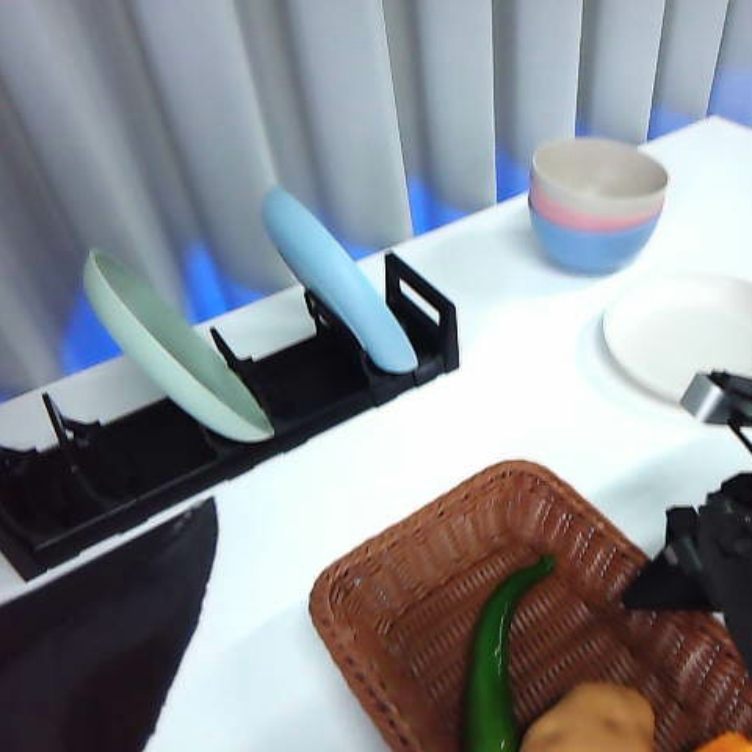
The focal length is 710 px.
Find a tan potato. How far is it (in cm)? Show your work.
Pixel: (600, 716)
Endpoints: (539, 717), (654, 717)
Apparent span = 654 − 539 = 115 px
Actual span ≈ 6.6 cm
Distance from the camera = focal length × actual span / apparent span = 710 × 6.6 / 115 = 40.7 cm
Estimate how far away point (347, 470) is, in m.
0.62
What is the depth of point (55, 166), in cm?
62.9
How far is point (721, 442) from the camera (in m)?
0.63
